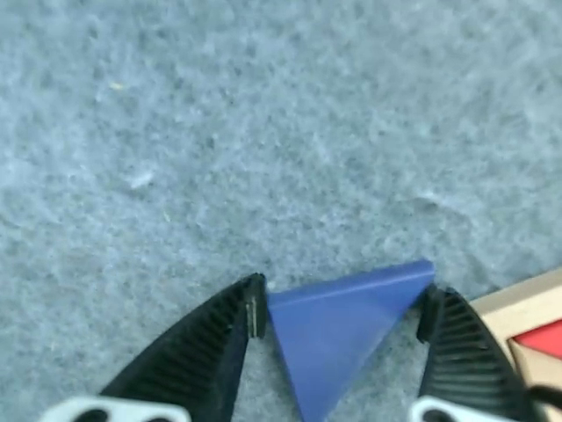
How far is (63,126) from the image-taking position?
0.393 feet

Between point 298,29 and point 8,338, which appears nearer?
point 298,29

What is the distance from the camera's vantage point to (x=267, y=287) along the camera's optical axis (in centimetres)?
13.2

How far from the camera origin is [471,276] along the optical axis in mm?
128

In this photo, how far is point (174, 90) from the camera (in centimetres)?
11.6

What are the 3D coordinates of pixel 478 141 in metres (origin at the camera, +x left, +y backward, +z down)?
(-0.054, -0.116, -0.020)

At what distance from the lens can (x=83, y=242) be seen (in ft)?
0.427

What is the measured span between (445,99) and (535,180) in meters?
0.037

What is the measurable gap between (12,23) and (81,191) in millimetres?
51

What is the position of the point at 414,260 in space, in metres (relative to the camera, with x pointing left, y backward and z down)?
(-0.039, -0.127, 0.016)

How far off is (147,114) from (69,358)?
0.304 ft

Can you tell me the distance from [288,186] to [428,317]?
5.6 centimetres

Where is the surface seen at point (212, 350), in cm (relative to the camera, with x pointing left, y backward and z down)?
(1.9, -9.4, 3.3)

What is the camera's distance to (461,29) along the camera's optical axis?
0.109 m

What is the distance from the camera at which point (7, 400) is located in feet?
0.487

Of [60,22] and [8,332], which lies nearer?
[60,22]

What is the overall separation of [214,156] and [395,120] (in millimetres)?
55

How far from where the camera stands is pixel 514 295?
12.4 centimetres

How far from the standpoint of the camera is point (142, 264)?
5.17 inches

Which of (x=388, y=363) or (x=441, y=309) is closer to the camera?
(x=441, y=309)

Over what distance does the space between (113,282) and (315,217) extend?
72 millimetres
